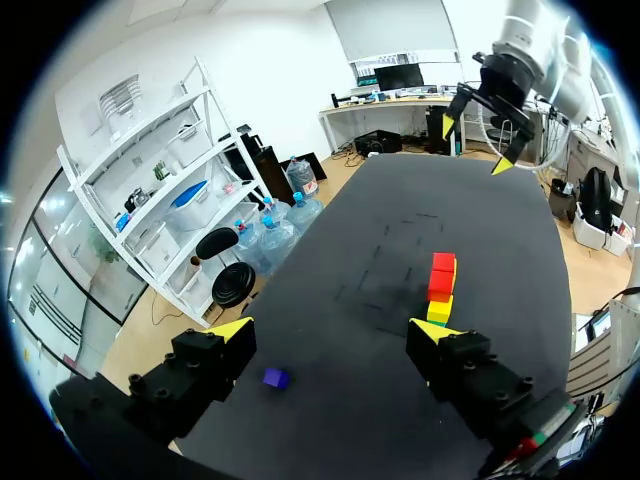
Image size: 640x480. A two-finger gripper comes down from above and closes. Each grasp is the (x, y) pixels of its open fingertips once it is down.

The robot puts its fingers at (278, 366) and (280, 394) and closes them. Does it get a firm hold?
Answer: Yes

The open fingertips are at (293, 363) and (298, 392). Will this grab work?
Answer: No

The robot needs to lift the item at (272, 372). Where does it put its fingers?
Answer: [[273, 393], [285, 365]]

